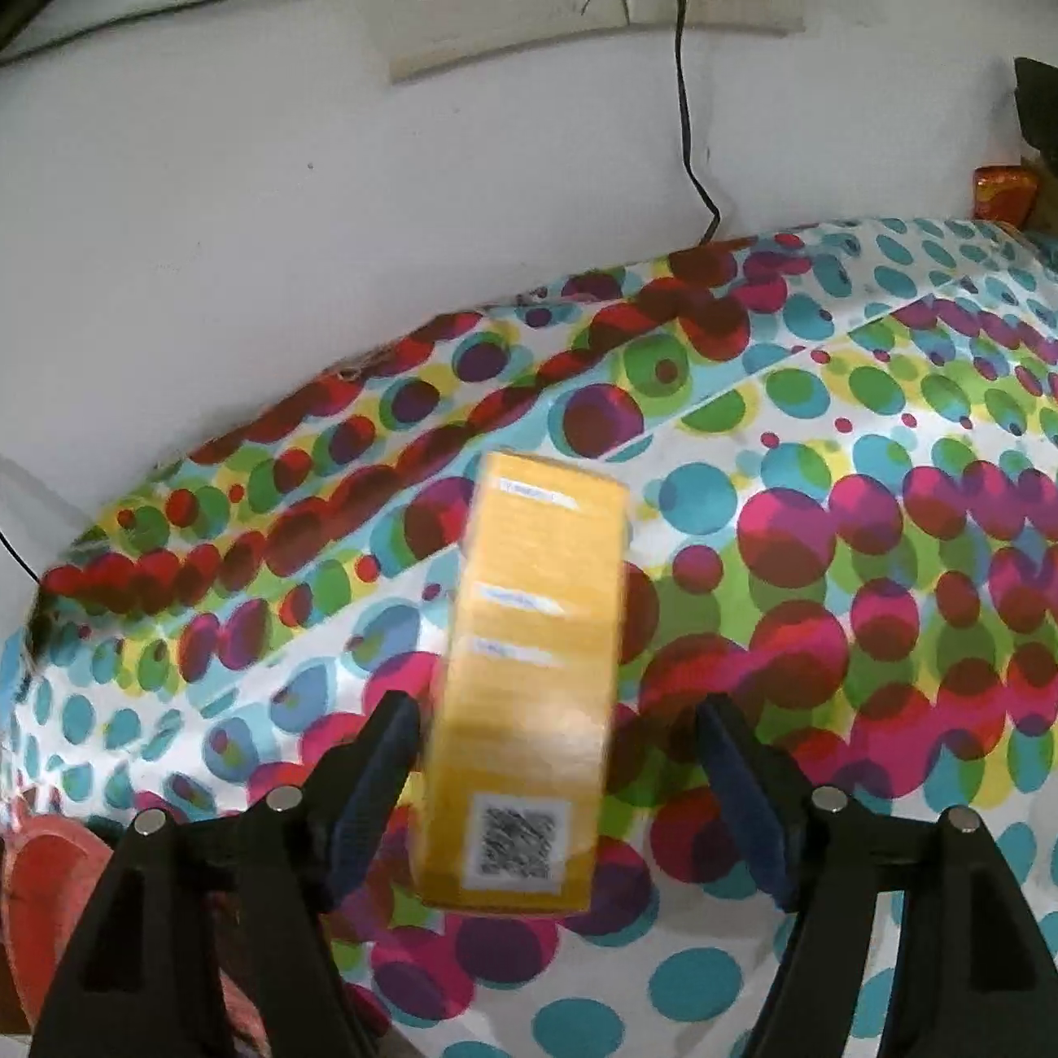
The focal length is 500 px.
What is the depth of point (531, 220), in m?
0.165
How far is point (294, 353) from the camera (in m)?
0.177
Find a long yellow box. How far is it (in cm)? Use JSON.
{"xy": [526, 699], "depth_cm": 8.4}
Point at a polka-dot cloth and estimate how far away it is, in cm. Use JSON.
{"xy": [856, 431], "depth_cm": 14.5}
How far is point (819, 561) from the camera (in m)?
0.131
